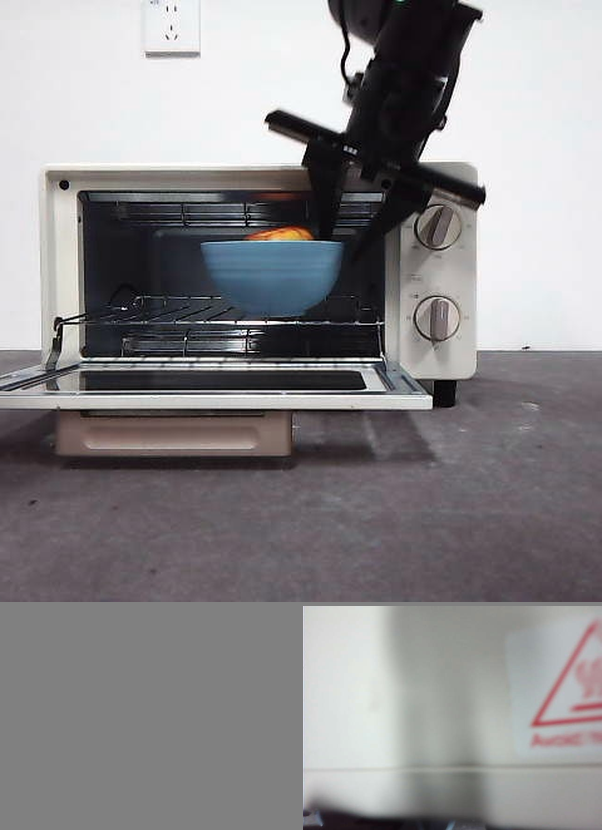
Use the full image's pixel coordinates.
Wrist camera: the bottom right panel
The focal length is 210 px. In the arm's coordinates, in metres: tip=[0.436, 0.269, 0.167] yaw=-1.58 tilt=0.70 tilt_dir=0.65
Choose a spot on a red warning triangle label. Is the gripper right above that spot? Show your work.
Red warning triangle label: at (569, 695)
Spot straight below the gripper: (458, 767)
Error right in the image ≈ 0.059 m
Error up in the image ≈ 0.025 m
Image right, in the arm's axes = (cos(yaw), sin(yaw)) = (cos(-1.58), sin(-1.58)) = (-0.009, -1.000)
Image up, in the arm's axes = (-sin(yaw), cos(yaw)) = (1.000, -0.009)
Move = error right × image right + error up × image up = 0.059 × (-0.009, -1.000) + 0.025 × (1.000, -0.009) = (0.024, -0.059) m
New position = tip + move = (0.436, 0.269) + (0.024, -0.059) = (0.460, 0.210) m
Distance to move = √(0.024² + (-0.059)²) = 0.064 m
Lined up (within 0.02 m)? 0.064 ≥ 0.02, so no
